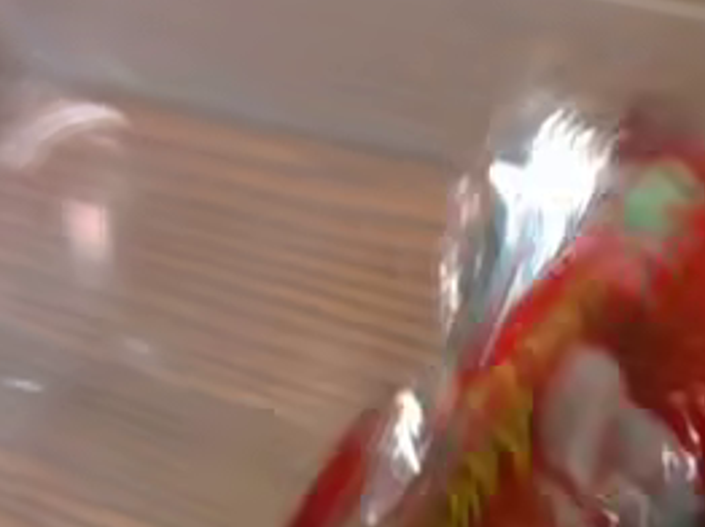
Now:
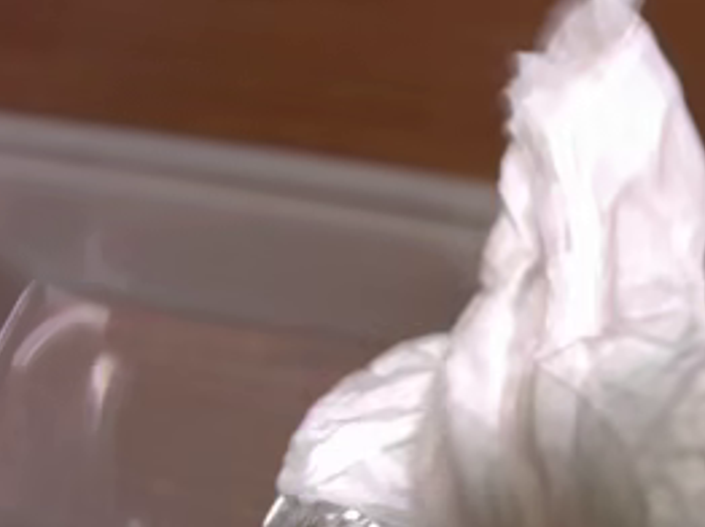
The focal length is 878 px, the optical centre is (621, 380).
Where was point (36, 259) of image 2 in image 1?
[36, 41]
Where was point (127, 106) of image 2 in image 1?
out of view
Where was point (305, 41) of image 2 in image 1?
out of view
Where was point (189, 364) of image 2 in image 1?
[206, 174]
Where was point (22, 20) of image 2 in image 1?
out of view
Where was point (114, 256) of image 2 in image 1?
[127, 36]
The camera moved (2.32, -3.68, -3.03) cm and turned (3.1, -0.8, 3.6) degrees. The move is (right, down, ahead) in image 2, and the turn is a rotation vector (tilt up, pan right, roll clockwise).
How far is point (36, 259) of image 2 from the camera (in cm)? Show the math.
In image 1: (36, 41)
Lens distortion: too large to triangulate
Estimated depth: about 31.1 cm
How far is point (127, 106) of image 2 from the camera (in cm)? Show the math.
In image 1: out of view, so can't triangulate
Estimated depth: about 37.6 cm
